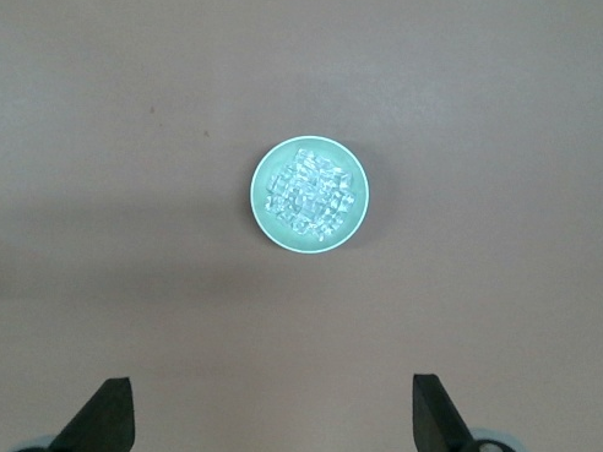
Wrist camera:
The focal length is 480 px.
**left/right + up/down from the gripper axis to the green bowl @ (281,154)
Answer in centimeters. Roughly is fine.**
It's 1 cm to the left and 8 cm up in the gripper's frame.

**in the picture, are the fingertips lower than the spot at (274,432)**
No.

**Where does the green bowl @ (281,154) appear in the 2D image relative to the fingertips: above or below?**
In the 2D image, the green bowl @ (281,154) is above the fingertips.

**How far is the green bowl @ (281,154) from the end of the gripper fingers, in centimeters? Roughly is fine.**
It measures 41 cm.

